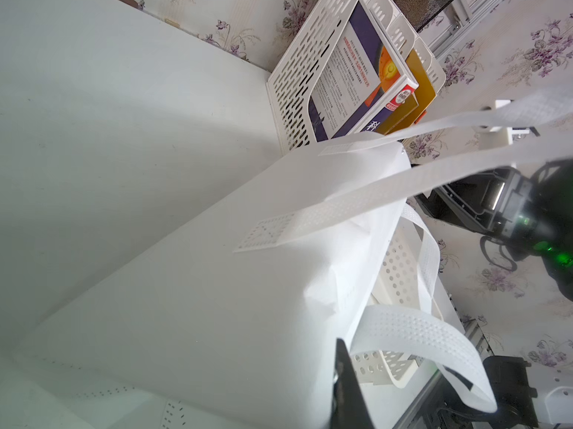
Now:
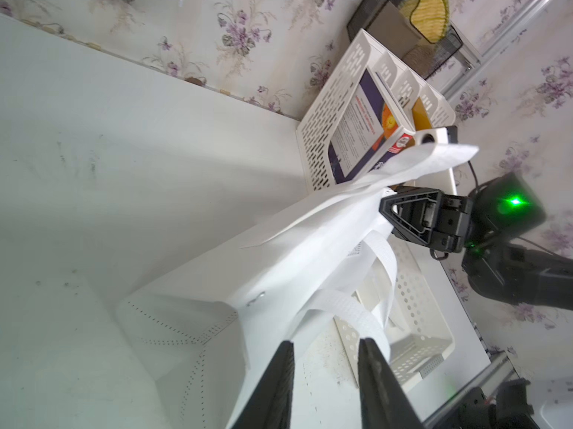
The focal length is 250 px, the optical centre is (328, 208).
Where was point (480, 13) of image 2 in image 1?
out of view
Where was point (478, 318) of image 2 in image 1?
[453, 289]
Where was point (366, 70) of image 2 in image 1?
[359, 3]
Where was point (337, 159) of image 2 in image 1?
[319, 118]
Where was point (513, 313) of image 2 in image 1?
[485, 283]
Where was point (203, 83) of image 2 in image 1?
[141, 5]
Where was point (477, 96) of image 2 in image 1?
[463, 60]
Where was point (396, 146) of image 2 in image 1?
[395, 102]
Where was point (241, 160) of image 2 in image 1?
[198, 113]
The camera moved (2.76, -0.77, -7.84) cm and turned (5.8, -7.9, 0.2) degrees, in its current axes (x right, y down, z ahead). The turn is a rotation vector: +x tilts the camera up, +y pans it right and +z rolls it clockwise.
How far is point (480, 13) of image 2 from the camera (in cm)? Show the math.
Same point in image 1: out of view, so can't triangulate
Estimated depth ≈ 69.3 cm
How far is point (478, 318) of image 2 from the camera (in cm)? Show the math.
Same point in image 1: (453, 289)
Lens distortion: small, but non-square pixels can throw off triangulation
Estimated depth ≈ 79.1 cm
